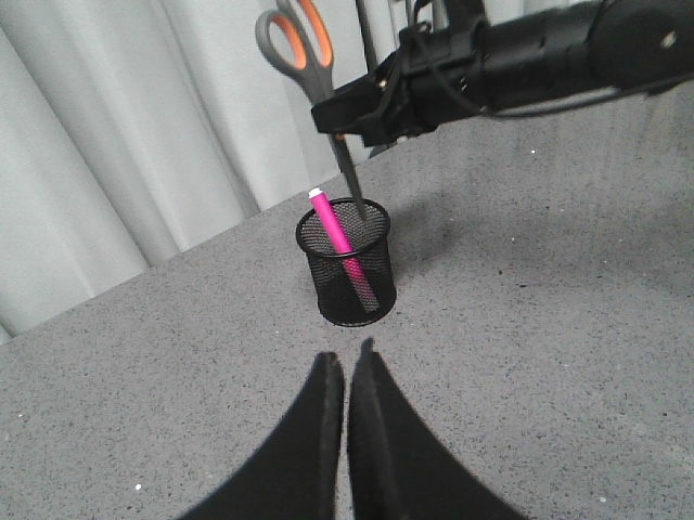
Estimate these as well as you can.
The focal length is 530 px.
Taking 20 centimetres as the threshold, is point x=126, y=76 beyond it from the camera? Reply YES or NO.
YES.
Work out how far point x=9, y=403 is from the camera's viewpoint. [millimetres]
About 507 millimetres.
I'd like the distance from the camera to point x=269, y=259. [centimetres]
About 61.5 centimetres.
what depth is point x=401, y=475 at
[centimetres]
About 7.0 centimetres.
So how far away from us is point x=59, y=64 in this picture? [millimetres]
About 505 millimetres.
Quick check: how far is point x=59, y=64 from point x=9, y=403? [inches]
About 12.7 inches.
